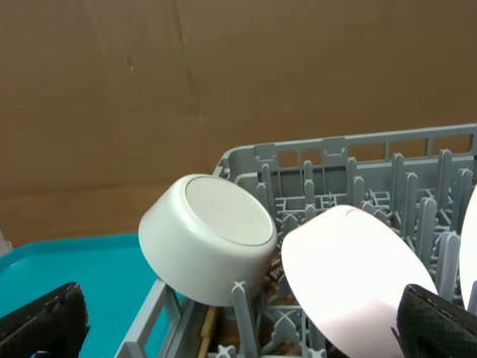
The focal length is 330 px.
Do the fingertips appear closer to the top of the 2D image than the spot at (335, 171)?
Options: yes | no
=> no
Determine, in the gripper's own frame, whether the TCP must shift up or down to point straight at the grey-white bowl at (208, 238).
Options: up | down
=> down
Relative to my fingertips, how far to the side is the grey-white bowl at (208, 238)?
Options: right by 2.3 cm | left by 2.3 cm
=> left by 2.3 cm
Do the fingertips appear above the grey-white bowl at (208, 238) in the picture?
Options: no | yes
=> no
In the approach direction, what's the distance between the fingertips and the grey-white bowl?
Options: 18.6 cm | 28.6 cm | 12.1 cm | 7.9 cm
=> 12.1 cm
